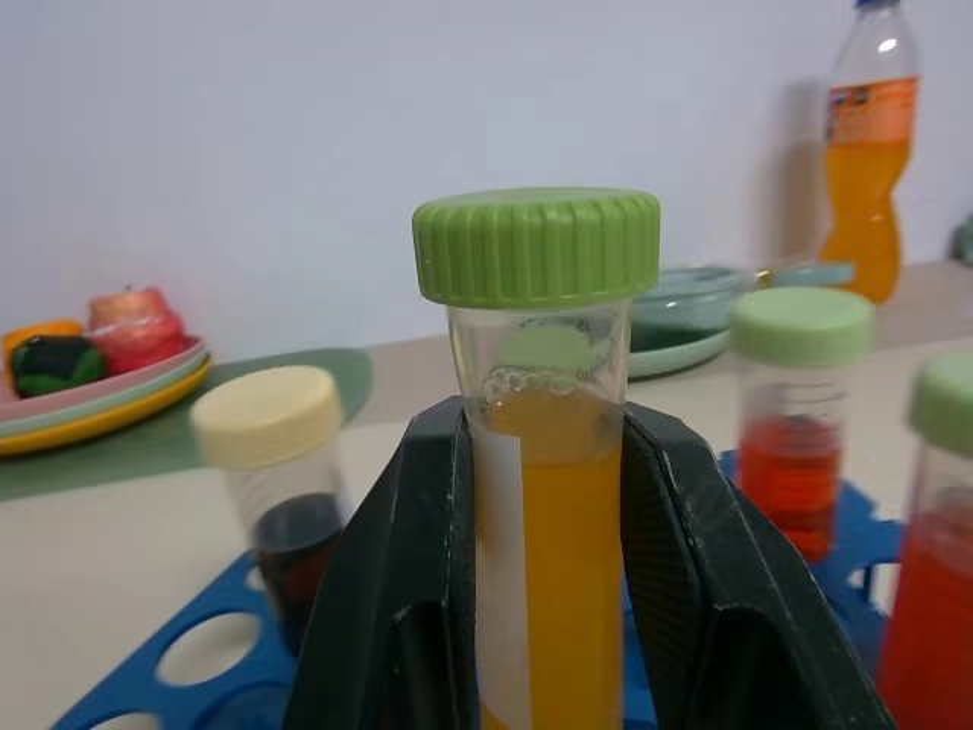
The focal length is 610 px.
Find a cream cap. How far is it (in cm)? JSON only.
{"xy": [265, 417], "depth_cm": 14.5}
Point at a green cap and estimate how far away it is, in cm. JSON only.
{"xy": [528, 247], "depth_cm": 6.8}
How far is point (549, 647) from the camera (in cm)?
9.0
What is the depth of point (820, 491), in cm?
17.2
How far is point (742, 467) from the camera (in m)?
0.177
